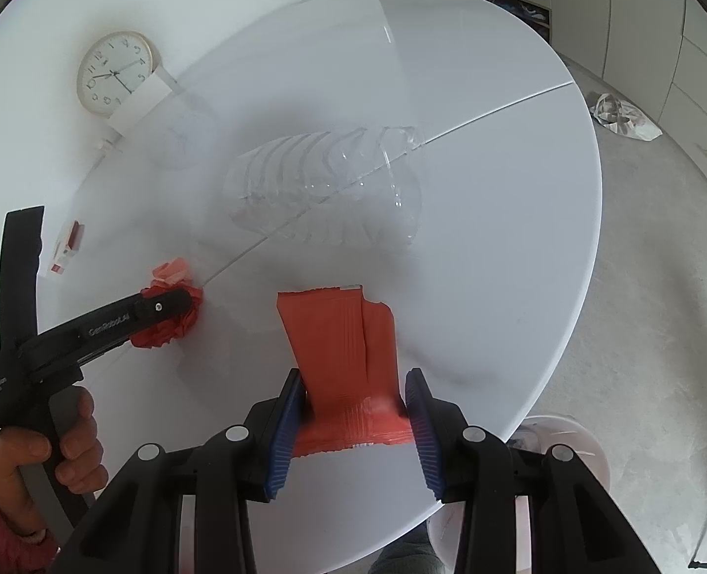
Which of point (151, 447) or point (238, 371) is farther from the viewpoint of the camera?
point (238, 371)

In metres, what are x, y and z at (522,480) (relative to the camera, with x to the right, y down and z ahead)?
(0.045, 0.051, 0.060)

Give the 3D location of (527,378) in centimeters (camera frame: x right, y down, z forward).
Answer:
(9.0, 4.6, 13.3)

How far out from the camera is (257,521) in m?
0.150

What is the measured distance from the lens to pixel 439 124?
8.23 inches

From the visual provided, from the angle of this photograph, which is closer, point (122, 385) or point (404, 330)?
point (404, 330)

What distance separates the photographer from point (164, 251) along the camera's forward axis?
276 mm

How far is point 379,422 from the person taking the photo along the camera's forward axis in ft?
0.332

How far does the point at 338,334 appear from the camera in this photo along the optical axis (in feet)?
0.399

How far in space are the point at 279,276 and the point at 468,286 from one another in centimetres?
12.4

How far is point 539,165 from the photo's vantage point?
0.169 meters

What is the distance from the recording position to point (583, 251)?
14.2 cm

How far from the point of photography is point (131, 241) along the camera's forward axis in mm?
320

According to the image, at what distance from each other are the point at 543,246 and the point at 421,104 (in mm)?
160

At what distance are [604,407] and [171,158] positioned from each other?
1174mm

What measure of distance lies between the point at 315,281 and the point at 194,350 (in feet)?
0.381

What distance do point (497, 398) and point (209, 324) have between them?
0.671 ft

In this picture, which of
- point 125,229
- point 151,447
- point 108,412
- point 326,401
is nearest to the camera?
point 151,447

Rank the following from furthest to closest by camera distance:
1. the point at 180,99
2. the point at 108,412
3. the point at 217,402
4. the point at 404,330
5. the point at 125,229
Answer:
the point at 180,99
the point at 125,229
the point at 108,412
the point at 217,402
the point at 404,330

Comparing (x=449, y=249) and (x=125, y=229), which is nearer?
(x=449, y=249)

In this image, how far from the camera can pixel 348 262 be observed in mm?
192

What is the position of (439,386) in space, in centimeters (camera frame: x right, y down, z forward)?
(4.5, 5.2, 14.8)

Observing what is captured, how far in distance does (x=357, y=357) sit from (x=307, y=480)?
99mm
